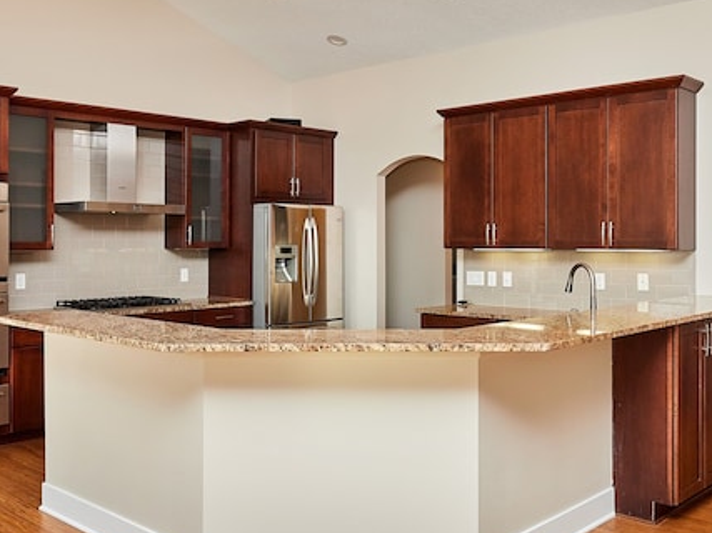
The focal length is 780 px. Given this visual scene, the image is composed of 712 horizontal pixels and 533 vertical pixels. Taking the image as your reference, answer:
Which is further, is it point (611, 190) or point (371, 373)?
point (611, 190)

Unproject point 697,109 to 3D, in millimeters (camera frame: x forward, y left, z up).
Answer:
(4992, -2129, 984)

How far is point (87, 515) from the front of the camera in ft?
11.3

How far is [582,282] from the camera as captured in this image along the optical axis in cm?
553

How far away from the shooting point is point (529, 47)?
5.72 m

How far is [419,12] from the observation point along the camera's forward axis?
5659mm

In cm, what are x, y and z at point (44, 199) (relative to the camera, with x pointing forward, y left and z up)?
(542, 220, 48)

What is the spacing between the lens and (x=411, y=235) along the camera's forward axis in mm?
8191

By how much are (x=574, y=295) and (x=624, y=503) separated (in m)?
2.00

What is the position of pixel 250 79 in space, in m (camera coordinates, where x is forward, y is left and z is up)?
(7.05, 0.95, 1.70)

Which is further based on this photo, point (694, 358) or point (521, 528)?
point (694, 358)

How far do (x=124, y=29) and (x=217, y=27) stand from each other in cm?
83

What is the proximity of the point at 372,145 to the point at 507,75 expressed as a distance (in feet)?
4.54

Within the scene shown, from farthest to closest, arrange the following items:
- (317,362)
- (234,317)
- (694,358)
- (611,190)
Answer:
(234,317) > (611,190) > (694,358) > (317,362)

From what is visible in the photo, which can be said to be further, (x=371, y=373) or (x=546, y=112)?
(x=546, y=112)

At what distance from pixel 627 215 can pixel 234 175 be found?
10.3 ft

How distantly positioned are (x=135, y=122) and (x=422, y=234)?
10.9 ft

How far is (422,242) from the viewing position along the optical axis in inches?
320

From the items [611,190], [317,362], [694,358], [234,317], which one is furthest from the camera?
[234,317]

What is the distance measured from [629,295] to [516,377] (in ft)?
8.02

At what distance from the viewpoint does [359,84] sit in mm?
6822

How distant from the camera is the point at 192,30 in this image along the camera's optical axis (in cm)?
661

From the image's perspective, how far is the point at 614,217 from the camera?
493 centimetres
